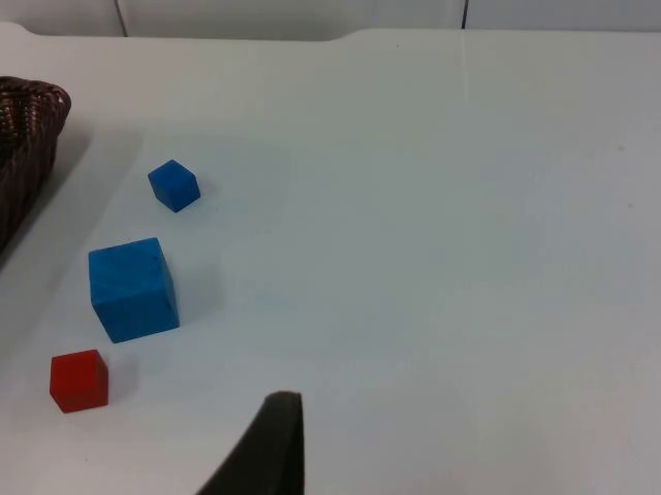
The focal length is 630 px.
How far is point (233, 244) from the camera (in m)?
0.521
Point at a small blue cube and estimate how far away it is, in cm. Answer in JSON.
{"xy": [174, 186], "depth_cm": 52.8}
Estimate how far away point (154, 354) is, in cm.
45.4
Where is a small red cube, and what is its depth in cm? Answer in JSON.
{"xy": [79, 381], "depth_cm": 40.9}
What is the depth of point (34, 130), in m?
0.517
